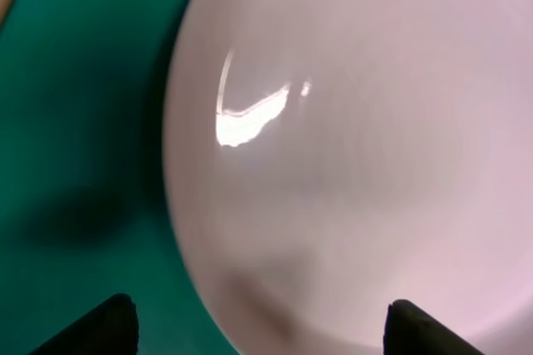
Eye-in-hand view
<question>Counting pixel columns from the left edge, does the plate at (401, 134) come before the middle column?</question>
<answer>no</answer>
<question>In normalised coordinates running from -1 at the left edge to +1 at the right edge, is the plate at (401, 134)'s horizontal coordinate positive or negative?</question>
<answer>positive</answer>
